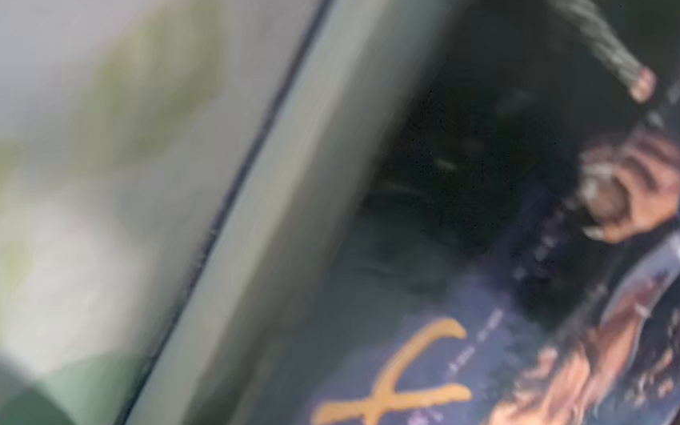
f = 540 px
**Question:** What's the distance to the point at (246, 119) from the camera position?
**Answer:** ~8.3 cm

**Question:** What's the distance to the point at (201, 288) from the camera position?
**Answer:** ~9.3 cm

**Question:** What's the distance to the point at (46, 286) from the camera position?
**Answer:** ~8.2 cm

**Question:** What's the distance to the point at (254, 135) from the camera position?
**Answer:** ~8.5 cm

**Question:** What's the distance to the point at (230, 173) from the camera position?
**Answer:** ~8.6 cm

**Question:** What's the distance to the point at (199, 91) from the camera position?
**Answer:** ~7.8 cm

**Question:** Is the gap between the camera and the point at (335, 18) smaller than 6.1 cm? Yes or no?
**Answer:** no

